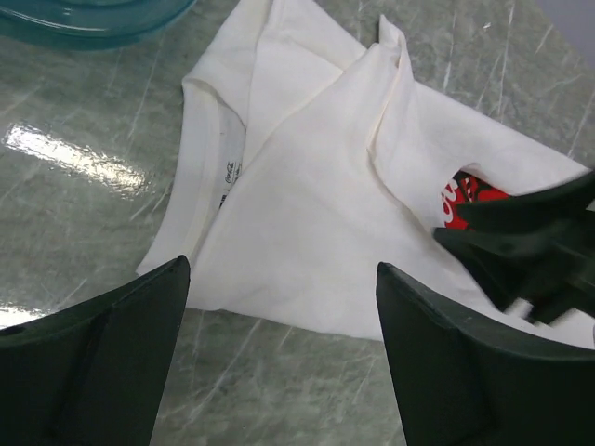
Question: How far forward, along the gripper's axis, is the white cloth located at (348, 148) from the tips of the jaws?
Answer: 19.0 cm.

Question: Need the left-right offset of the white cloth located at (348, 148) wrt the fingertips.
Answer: Right by 5.2 cm.

